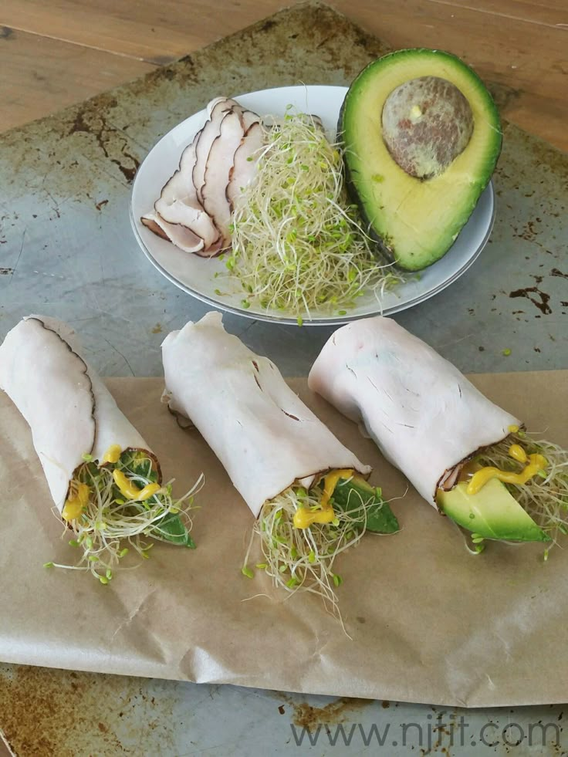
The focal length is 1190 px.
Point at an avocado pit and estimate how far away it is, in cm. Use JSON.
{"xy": [426, 125], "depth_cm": 53.5}
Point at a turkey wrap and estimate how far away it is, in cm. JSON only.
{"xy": [408, 400], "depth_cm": 48.5}
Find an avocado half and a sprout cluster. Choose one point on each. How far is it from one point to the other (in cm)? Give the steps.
Avocado half: at (399, 192), depth ~ 54.6 cm
Sprout cluster: at (302, 228), depth ~ 56.6 cm
Offset across the image ~ 4.6 cm
Depth offset = 56.6 - 54.6 = 2.0 cm
Straight-line distance = sqrt(offset across the image**2 + depth offset**2) = sqrt(4.6**2 + 2.0**2) = 5.0 cm
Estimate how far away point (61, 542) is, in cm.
47.0
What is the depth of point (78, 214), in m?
0.617
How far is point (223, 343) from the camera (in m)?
0.506
